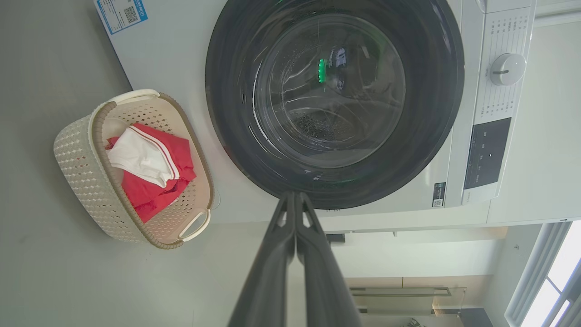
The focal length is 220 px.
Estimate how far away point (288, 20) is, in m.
0.398
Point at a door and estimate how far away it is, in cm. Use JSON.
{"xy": [235, 114], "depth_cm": 45.7}
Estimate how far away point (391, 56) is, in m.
0.409
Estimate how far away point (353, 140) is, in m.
0.486
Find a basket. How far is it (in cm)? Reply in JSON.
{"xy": [81, 167], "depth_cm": 33.5}
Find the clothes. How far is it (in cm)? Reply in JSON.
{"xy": [159, 181], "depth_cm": 44.3}
